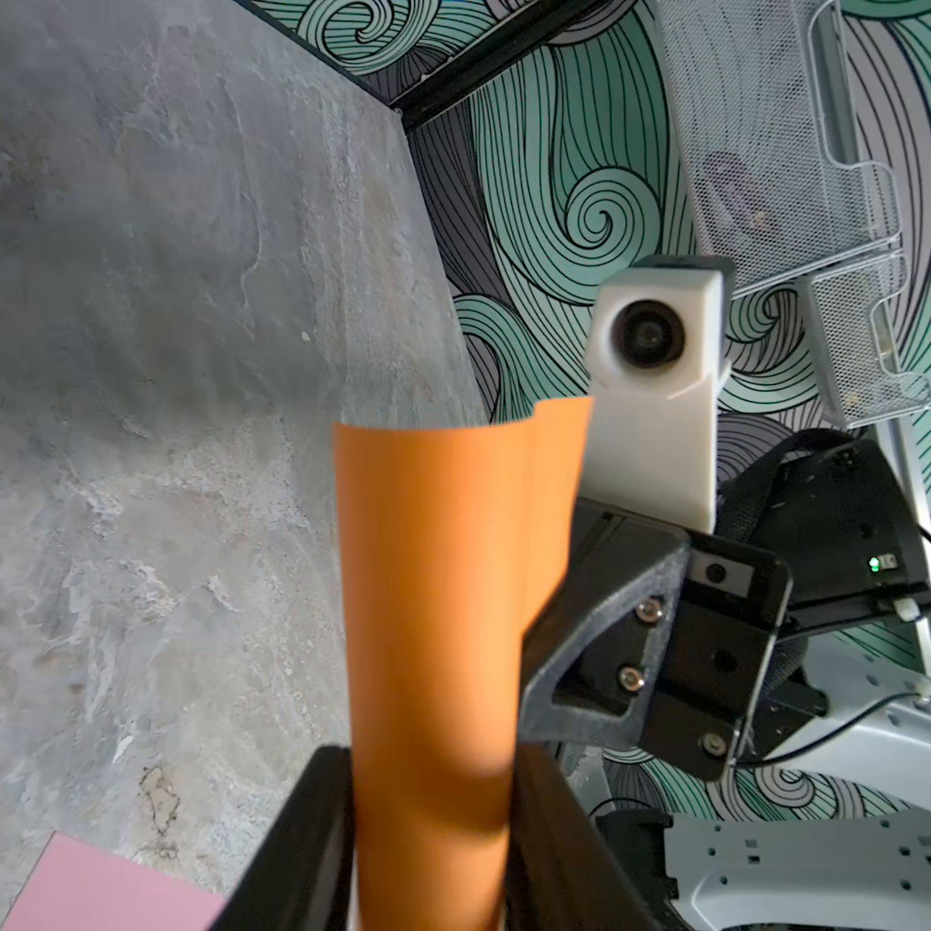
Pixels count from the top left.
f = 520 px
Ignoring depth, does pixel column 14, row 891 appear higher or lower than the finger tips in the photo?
Lower
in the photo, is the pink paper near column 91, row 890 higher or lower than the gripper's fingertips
Lower
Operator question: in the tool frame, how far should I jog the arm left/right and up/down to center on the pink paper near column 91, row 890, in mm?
Left 137 mm, down 147 mm
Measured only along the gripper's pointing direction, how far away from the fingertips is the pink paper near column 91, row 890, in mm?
Around 55 mm
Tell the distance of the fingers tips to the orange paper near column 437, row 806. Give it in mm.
Around 22 mm
